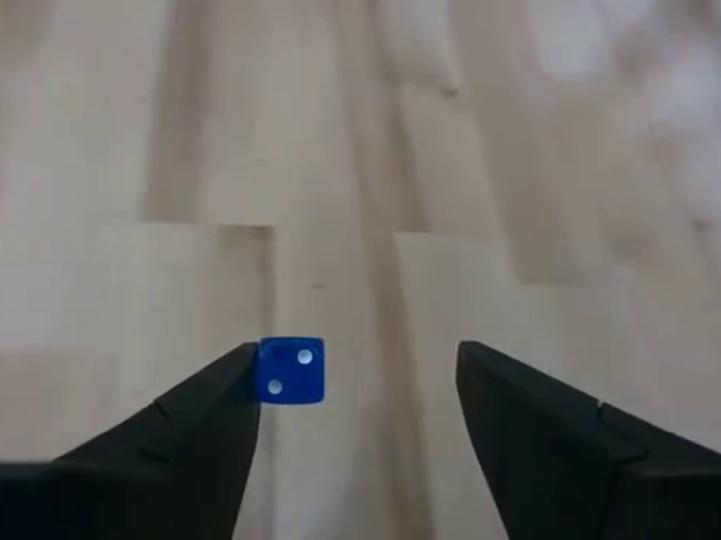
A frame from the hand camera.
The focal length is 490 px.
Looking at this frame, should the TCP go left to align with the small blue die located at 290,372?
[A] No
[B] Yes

B

